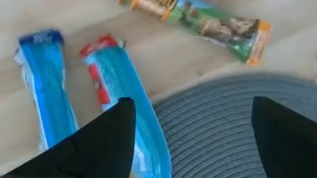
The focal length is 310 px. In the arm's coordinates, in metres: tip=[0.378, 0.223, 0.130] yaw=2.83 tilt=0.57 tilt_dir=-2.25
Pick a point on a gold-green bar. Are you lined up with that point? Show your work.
Gold-green bar: at (188, 9)
Spot straight below the gripper: (150, 112)
Offset right in the image ≈ 0.028 m
Offset up in the image ≈ 0.077 m
Image right, in the arm's axes = (cos(yaw), sin(yaw)) = (cos(2.83), sin(2.83)) = (-0.952, 0.307)
Image up, in the arm's axes = (-sin(yaw), cos(yaw)) = (-0.307, -0.952)
Move = offset right · image right + offset up · image up = 0.028 · (-0.952, 0.307) + 0.077 · (-0.307, -0.952) = (-0.050, -0.065) m
Target = tip + move = (0.378, 0.223) + (-0.050, -0.065) = (0.328, 0.158) m
Length of the move = √((-0.050)² + (-0.065)²) = 0.082 m
Lined up (within 0.02 m)? 0.082 ≥ 0.02, so no
